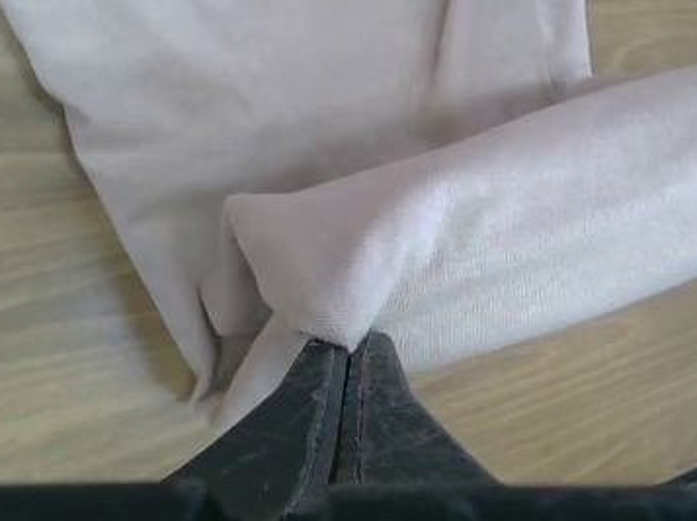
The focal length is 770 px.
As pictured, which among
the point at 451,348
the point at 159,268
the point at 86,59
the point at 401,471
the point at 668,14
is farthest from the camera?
the point at 668,14

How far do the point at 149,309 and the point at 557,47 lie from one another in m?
0.22

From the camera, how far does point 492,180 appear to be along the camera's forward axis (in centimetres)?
17.5

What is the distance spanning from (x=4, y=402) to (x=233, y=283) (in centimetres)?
8.5

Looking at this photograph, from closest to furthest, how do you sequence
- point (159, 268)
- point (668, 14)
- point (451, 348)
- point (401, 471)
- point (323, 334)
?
point (401, 471) → point (323, 334) → point (451, 348) → point (159, 268) → point (668, 14)

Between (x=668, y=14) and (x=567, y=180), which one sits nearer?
(x=567, y=180)

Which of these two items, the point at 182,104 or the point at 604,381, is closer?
the point at 182,104

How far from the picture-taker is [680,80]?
19.9cm

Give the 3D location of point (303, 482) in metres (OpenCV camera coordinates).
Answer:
(-0.004, 0.022, 0.077)

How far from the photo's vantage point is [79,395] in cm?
27.1

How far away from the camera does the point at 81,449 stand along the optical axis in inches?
10.83

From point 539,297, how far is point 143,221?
151 mm

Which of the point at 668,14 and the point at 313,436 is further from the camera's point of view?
the point at 668,14

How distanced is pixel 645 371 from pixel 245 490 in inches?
16.19

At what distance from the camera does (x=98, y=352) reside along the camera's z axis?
27.2 cm

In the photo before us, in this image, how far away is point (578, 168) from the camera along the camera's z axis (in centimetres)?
18.0

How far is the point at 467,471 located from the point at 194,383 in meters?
0.23

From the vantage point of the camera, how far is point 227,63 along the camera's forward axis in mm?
276

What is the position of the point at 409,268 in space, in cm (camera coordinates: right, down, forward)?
(1.3, 0.2, 15.9)

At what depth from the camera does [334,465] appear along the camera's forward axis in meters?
0.08

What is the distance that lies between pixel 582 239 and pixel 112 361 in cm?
17.5

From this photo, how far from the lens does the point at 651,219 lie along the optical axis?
0.601ft

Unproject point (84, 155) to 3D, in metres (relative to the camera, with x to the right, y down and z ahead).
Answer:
(-0.087, -0.035, 0.257)
